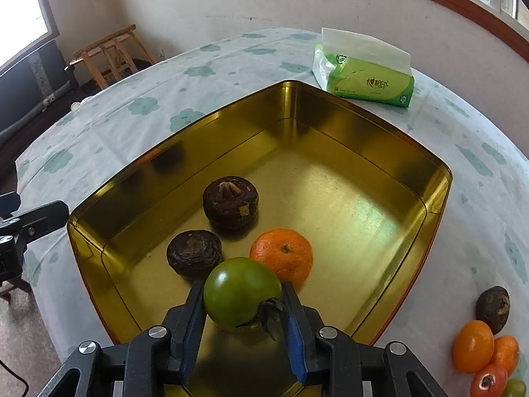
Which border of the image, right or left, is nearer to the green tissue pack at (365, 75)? right
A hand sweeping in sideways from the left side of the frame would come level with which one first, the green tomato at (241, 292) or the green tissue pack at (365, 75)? the green tomato
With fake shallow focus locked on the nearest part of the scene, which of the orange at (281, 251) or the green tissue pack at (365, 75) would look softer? the green tissue pack
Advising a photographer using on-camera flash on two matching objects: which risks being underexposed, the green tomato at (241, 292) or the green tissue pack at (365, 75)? the green tissue pack
